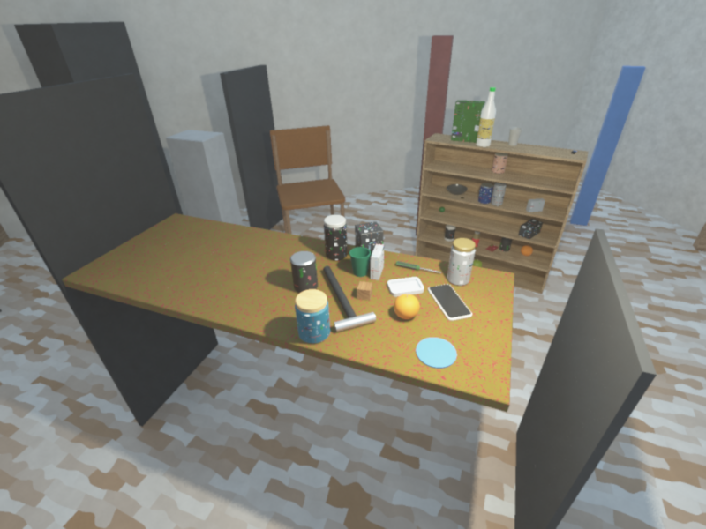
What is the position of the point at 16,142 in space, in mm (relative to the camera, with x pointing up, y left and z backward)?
(337, 929, -1024)

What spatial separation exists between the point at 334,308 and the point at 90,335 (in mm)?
943

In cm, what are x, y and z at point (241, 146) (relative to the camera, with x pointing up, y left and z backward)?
(82.1, 77.8, -258.7)

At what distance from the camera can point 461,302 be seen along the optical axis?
1.051m

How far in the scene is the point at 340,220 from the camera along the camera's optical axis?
1200mm

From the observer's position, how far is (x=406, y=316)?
3.228ft

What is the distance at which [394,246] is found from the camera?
113.17 inches

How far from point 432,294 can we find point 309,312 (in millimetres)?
395

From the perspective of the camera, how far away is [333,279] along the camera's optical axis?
44.48 inches

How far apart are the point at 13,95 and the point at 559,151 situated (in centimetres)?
228.1

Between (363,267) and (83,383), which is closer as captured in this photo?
(363,267)

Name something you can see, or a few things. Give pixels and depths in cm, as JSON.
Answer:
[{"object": "cup", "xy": [360, 263], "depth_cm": 114.0}, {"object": "jar", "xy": [461, 261], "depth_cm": 107.7}, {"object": "phone", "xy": [449, 302], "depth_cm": 105.2}]

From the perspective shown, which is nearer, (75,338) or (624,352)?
(624,352)

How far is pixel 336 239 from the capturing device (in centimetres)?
120.8

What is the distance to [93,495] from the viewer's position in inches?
55.40

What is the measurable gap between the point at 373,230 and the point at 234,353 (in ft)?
3.980

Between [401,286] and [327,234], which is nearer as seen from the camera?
[401,286]

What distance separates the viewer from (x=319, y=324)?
0.906 metres
